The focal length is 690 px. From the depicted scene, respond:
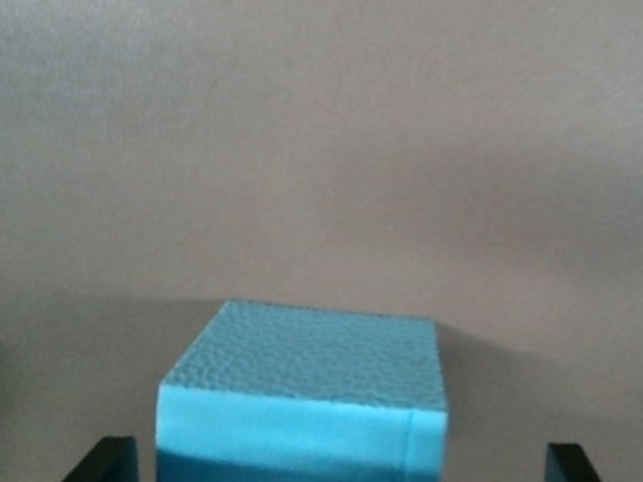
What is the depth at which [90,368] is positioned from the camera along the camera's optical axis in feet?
0.68

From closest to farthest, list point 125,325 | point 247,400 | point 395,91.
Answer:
point 247,400 < point 395,91 < point 125,325

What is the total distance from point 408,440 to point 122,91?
0.12 metres

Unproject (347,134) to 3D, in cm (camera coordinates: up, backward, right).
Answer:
(2.9, -18.7, 0.7)

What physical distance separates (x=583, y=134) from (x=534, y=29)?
0.03 meters

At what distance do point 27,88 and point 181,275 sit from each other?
0.214 feet

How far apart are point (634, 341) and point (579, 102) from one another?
2.74 inches

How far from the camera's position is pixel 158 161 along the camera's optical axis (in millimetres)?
194

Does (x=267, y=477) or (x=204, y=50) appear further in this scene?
(x=204, y=50)

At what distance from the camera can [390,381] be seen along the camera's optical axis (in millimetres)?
152

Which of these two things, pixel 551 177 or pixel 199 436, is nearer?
pixel 199 436

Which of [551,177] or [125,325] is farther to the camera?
[125,325]

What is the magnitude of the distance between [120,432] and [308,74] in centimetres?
11.8

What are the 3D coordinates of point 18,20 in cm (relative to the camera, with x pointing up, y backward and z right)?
(5.9, -19.0, -8.0)

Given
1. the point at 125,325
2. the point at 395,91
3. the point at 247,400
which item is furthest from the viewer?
the point at 125,325

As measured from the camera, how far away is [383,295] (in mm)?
195

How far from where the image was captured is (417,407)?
139 mm

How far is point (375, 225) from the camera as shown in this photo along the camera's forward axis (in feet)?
0.63

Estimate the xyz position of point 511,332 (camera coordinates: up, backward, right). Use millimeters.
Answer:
(-26, -193, 54)

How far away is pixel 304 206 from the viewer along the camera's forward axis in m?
0.19

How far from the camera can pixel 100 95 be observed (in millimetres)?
192

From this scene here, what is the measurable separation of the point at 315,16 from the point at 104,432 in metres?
0.13

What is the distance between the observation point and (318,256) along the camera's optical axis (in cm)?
19.4
